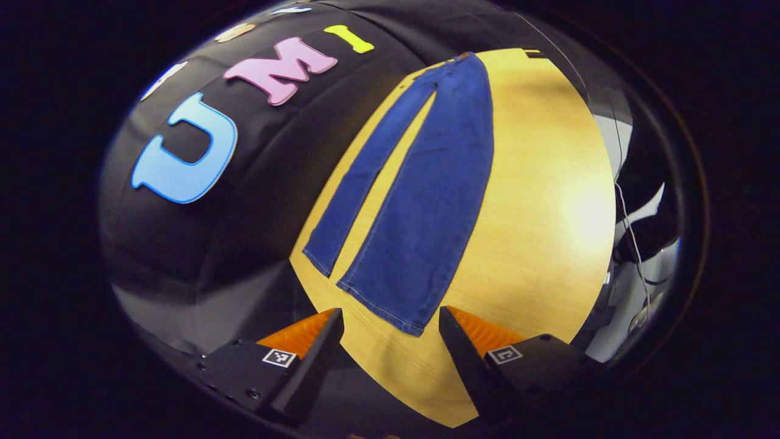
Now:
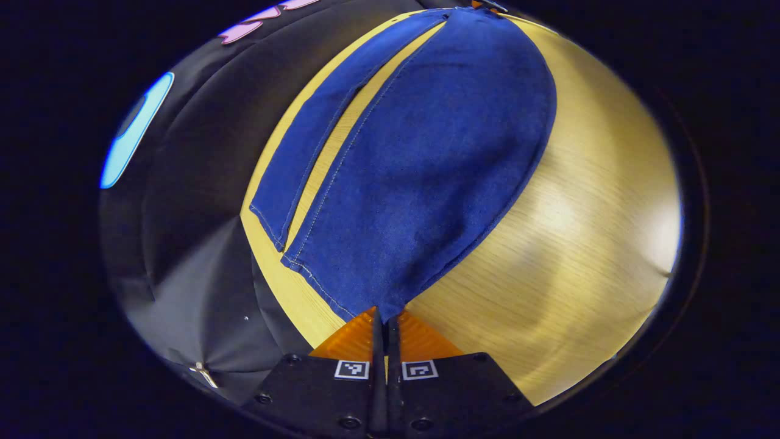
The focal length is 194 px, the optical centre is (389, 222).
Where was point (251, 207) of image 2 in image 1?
[303, 251]
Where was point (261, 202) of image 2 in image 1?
[313, 246]
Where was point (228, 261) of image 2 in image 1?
[274, 291]
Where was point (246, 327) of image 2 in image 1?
hidden
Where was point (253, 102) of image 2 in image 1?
[303, 168]
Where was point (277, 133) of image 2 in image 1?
[323, 196]
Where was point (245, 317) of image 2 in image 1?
hidden
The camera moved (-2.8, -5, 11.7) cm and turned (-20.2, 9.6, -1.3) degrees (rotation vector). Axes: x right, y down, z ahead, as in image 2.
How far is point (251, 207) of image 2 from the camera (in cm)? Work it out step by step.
Same point in image 1: (303, 251)
Lens distortion: too large to triangulate
Depth by eye: about 36.2 cm
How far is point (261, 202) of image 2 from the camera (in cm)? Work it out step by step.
Same point in image 1: (313, 246)
Lens distortion: too large to triangulate
Depth by eye: about 33.0 cm
